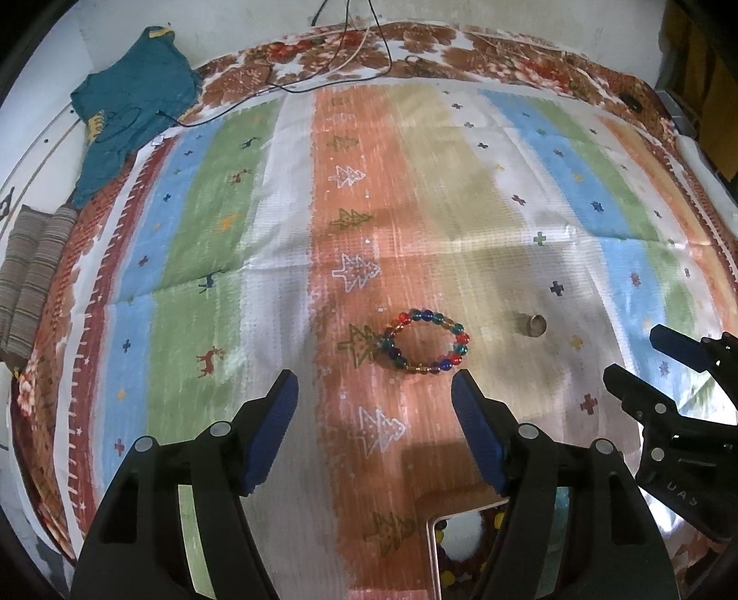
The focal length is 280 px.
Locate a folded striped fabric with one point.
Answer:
(32, 276)

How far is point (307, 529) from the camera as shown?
15.5 cm

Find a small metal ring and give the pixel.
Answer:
(532, 324)

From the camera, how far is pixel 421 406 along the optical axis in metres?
0.203

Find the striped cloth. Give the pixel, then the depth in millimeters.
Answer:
(230, 258), 261 millimeters

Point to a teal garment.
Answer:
[134,101]

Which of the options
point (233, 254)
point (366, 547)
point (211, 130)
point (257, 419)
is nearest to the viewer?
point (257, 419)

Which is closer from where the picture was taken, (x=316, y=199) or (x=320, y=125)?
(x=316, y=199)

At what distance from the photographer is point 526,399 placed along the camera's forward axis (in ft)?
0.656

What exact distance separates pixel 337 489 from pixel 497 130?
0.489 meters

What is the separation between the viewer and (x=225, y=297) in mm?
241

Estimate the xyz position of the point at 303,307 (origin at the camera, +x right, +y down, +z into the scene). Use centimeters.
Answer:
(-6.0, 0.2, 23.7)

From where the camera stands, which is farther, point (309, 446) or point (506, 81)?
point (506, 81)

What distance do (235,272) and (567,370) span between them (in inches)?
12.67

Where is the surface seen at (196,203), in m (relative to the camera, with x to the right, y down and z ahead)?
(-0.235, -0.134, 0.305)

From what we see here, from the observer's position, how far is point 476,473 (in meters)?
0.179

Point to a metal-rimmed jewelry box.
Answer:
(455, 549)

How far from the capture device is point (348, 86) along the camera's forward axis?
0.415m

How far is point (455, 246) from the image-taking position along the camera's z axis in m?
0.259

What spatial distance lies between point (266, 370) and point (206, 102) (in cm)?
66.0

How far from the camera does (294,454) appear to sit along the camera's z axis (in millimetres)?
183

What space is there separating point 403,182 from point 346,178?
0.215 ft
